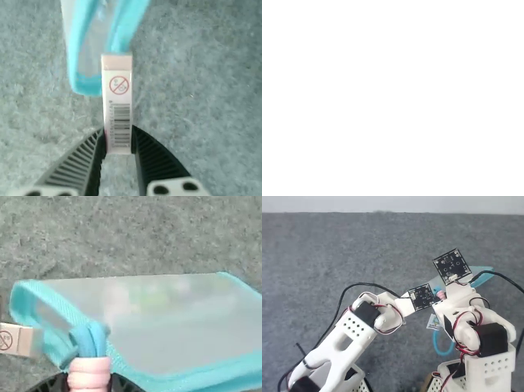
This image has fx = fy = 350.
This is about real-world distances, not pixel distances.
Euclidean pixel (213, 208)–pixel (143, 231) - 8.4 centimeters.
pixel (143, 231) range from camera - 35.5 centimeters.
pixel (60, 276) vs pixel (213, 208) nearer - Pixel (60, 276).
distance camera to pixel (256, 389) - 32.8 centimeters.
distance from camera to pixel (225, 235) - 37.6 centimeters.
pixel (56, 211)–pixel (60, 276) distance - 6.6 centimeters.
range to pixel (56, 211) - 33.9 centimeters.
pixel (140, 252) depth from viewpoint - 34.7 centimeters.
